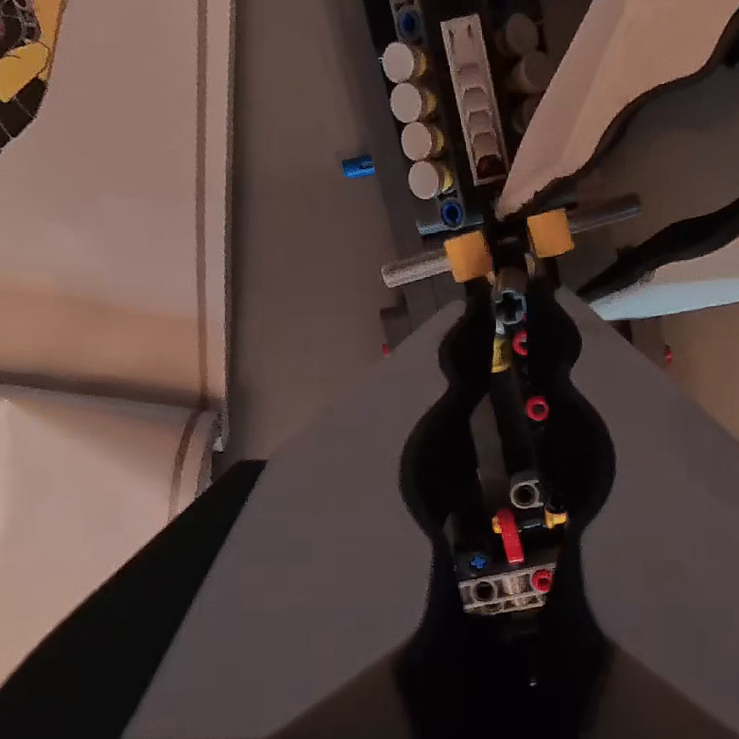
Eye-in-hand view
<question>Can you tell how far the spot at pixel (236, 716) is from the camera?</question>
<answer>2.7in</answer>
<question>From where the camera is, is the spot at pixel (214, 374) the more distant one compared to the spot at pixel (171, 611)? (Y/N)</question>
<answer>Y</answer>
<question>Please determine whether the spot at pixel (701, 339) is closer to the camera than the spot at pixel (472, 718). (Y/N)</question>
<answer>Y</answer>
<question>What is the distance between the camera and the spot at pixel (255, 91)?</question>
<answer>8.1in</answer>
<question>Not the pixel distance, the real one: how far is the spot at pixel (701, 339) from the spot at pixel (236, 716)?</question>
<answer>6.7in</answer>
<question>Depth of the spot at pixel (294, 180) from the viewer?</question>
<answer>8.3in</answer>
